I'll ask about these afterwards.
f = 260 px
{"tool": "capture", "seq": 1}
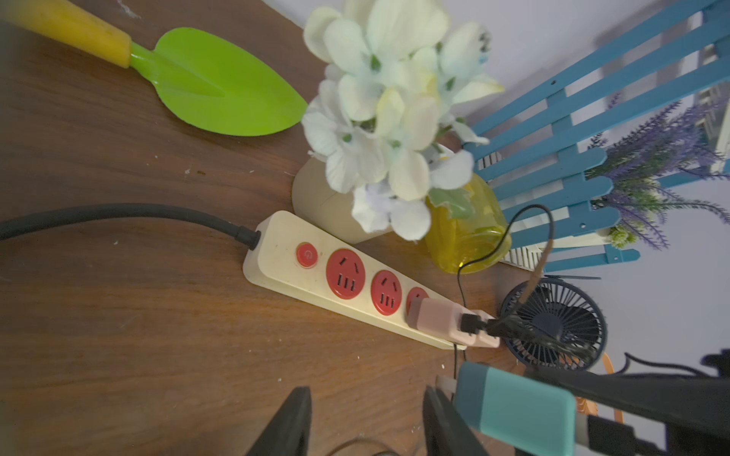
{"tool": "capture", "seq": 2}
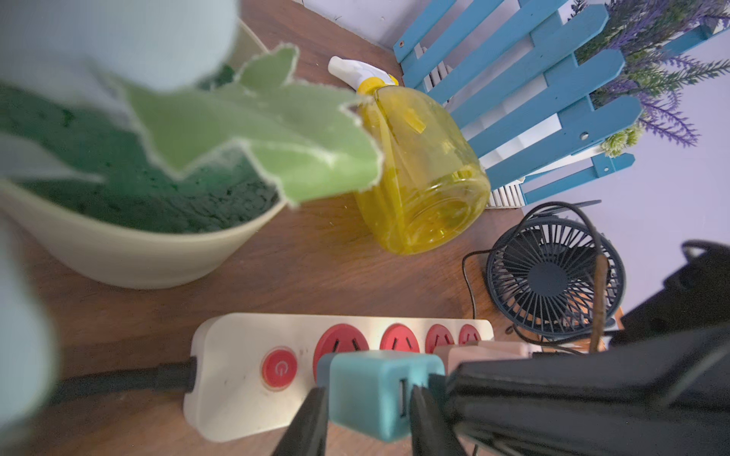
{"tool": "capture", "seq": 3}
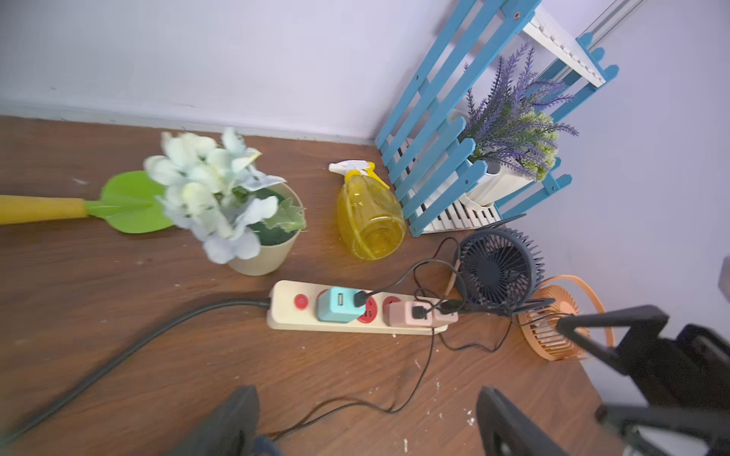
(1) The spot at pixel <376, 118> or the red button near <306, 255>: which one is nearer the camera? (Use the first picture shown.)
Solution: the spot at pixel <376, 118>
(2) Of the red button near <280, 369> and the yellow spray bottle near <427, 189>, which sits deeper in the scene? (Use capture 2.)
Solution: the yellow spray bottle
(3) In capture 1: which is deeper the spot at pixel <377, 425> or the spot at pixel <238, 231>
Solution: the spot at pixel <377, 425>
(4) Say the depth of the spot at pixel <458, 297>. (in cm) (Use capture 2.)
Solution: 28.6 cm
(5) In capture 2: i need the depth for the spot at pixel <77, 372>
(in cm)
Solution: 10.0 cm
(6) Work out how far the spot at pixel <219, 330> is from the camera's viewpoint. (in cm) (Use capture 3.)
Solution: 27.6 cm
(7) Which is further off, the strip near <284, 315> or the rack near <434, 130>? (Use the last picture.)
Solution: the rack
